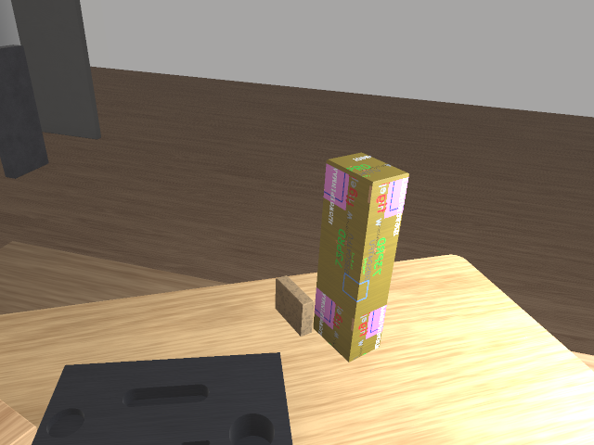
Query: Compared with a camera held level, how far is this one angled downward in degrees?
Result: 28°
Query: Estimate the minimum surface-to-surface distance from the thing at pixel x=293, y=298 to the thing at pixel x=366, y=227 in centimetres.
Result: 0.5 cm
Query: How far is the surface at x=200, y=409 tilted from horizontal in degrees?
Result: 0°
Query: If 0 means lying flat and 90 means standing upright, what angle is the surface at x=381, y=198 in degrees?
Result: 90°
